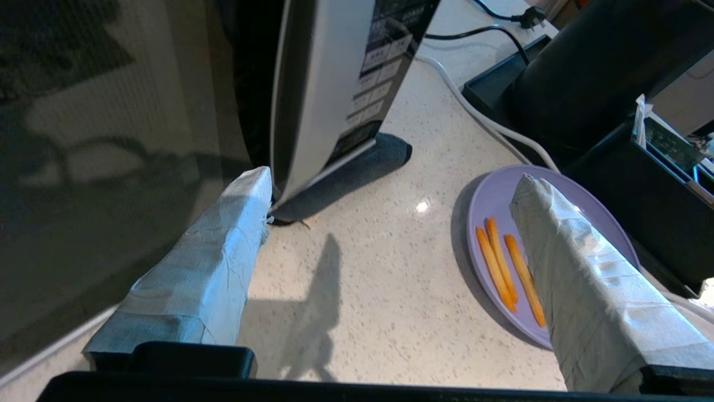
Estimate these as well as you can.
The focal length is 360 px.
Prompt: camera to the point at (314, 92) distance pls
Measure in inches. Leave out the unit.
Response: 6.0

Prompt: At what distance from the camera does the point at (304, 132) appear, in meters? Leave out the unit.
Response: 0.171

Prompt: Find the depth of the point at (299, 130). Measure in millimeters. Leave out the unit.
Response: 167

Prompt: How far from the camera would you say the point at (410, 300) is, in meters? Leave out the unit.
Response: 0.307

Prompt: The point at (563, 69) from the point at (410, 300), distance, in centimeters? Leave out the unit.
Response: 30.4

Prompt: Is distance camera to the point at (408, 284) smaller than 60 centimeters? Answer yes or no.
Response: Yes

